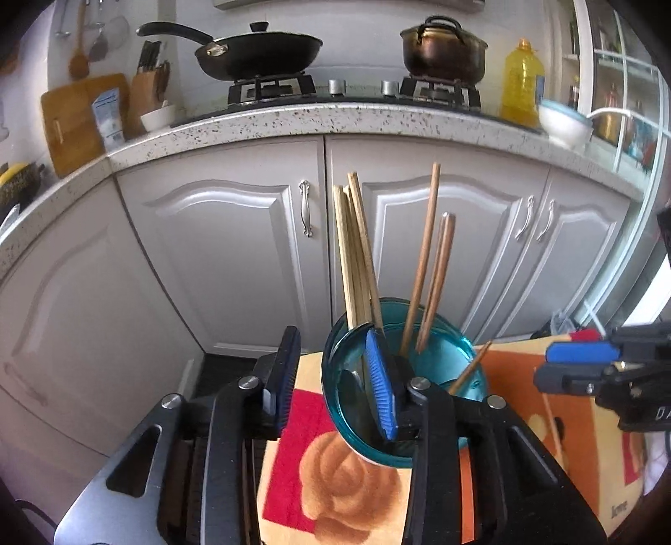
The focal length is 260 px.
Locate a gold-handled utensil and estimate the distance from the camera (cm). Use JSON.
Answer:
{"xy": [472, 367], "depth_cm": 16.5}

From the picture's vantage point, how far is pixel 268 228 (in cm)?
46.6

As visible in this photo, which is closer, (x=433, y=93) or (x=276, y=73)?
(x=276, y=73)

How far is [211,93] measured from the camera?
71.7 cm

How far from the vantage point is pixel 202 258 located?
0.520 meters

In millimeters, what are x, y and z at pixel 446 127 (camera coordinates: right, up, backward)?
(168, 216, -309)

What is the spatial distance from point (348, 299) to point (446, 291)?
47.6 centimetres

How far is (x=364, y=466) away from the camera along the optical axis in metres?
0.208

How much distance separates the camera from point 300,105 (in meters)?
0.330

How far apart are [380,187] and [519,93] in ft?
2.498

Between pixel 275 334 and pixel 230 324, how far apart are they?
5.28 inches

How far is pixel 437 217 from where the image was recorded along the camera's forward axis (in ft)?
1.449

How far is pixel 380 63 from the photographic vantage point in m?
0.659

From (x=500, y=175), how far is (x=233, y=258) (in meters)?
0.553

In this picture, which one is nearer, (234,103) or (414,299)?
(414,299)

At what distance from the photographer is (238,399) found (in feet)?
0.235

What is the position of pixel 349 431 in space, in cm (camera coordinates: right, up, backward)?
(1.1, -9.5, -13.5)

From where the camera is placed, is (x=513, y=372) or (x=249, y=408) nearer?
(x=249, y=408)

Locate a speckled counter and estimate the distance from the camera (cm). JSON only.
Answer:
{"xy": [336, 122], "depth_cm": 31.9}
